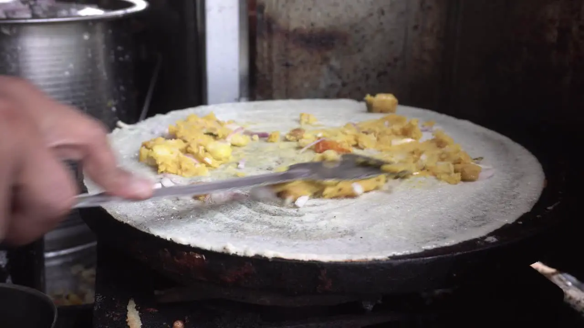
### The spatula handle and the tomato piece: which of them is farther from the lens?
the tomato piece

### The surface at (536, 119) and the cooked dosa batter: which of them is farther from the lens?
the surface at (536, 119)

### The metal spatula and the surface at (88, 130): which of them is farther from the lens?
the metal spatula

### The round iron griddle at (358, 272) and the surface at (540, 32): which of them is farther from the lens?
the surface at (540, 32)

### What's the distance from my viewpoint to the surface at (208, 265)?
0.682 m

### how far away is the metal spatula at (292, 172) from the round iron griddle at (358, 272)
0.135 m

